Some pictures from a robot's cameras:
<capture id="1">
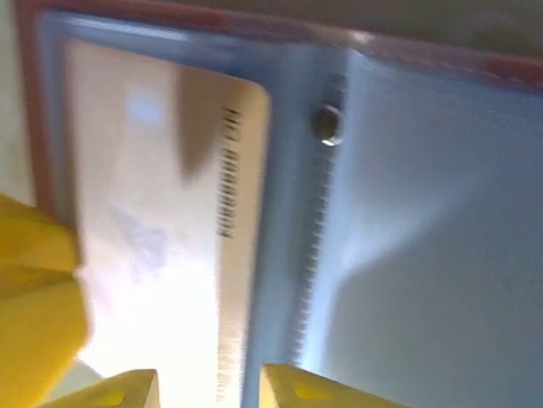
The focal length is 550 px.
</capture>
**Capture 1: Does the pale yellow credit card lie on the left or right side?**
left

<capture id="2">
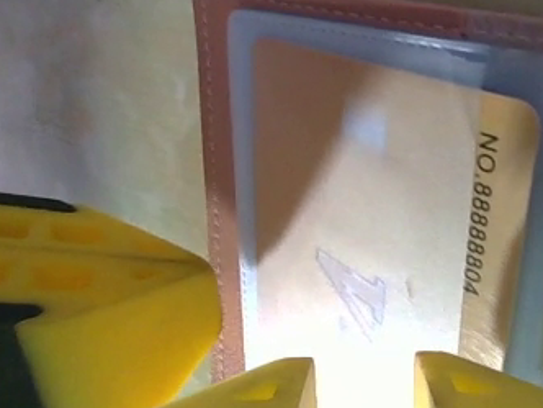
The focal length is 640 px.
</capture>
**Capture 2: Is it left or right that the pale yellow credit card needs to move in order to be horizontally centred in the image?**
left

